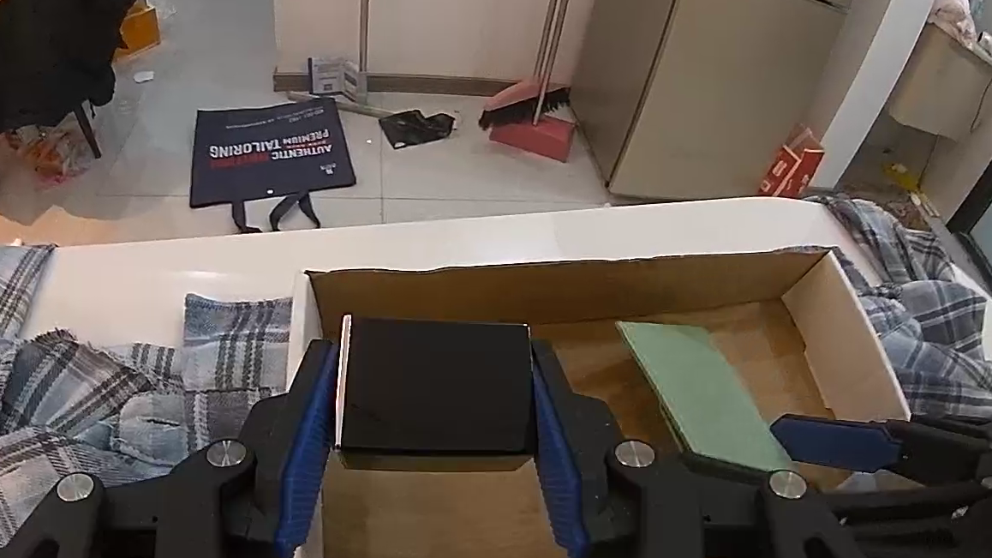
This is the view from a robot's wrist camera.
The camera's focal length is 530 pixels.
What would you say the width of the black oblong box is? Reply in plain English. To fit around the black oblong box, the fingers should spread 3.9 cm.
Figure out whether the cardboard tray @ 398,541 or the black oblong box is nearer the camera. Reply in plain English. The nearer to the camera, of the black oblong box and the cardboard tray @ 398,541, is the black oblong box.
